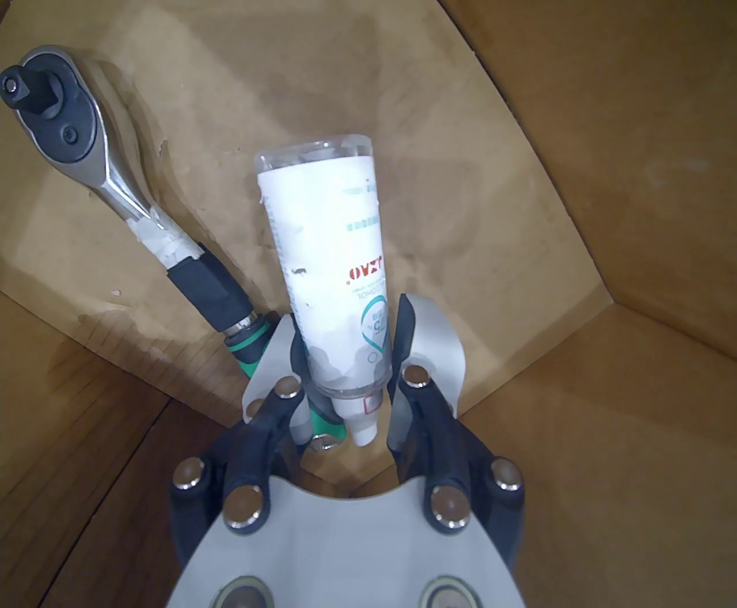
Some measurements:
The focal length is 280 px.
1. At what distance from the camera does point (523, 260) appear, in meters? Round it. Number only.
0.15
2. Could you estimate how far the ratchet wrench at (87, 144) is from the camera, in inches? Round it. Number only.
3
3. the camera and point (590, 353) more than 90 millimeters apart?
Yes.
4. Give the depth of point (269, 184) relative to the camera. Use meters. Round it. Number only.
0.09
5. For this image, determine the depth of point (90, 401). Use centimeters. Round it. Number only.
12
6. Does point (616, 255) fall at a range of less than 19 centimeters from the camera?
Yes.
